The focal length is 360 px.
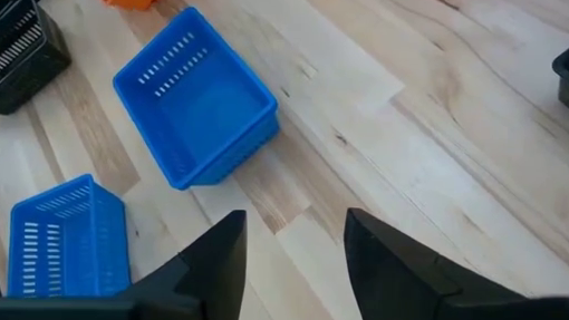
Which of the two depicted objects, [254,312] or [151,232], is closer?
[254,312]

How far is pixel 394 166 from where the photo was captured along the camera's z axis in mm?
310

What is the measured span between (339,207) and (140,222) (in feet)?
0.688

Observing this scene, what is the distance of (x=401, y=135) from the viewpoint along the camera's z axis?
1.037 ft

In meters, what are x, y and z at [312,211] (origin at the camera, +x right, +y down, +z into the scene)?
(0.024, 0.045, 0.320)

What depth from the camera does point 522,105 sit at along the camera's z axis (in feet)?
0.962

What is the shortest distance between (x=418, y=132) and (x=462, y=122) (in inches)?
1.32

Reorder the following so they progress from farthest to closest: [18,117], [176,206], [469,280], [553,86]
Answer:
[18,117], [176,206], [553,86], [469,280]

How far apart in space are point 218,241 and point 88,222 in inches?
14.73

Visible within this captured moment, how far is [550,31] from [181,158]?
332 mm

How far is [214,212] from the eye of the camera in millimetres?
350

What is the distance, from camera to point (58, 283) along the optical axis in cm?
37.2

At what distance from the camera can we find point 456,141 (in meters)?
0.301

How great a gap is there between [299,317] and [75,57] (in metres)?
0.451

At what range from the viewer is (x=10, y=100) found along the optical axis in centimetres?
47.6

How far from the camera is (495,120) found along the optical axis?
29.6 centimetres

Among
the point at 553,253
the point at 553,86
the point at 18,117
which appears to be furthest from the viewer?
the point at 18,117

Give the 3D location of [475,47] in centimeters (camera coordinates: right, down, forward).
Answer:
(16.1, -9.5, 31.8)

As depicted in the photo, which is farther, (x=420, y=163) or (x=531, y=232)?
(x=420, y=163)

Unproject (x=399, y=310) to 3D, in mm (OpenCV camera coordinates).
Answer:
(23, 30, 72)

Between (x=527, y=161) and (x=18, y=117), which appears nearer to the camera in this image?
(x=527, y=161)

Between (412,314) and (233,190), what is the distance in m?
0.291

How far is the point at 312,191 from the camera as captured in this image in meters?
0.326
